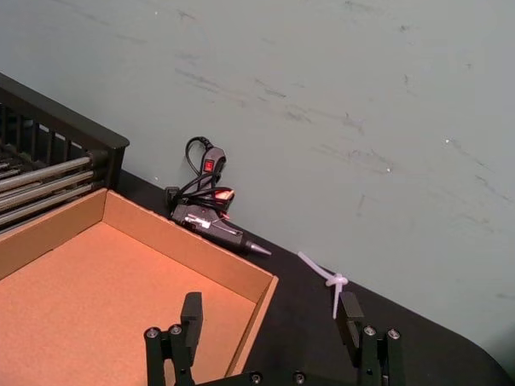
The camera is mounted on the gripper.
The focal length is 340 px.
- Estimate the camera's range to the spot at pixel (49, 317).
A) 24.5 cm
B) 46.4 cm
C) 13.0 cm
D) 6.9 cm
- A) 24.5 cm
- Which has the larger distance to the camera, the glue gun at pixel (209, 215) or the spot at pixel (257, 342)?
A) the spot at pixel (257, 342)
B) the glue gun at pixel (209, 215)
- B) the glue gun at pixel (209, 215)
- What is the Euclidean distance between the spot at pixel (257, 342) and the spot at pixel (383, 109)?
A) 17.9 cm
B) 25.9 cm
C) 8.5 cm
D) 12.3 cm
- B) 25.9 cm
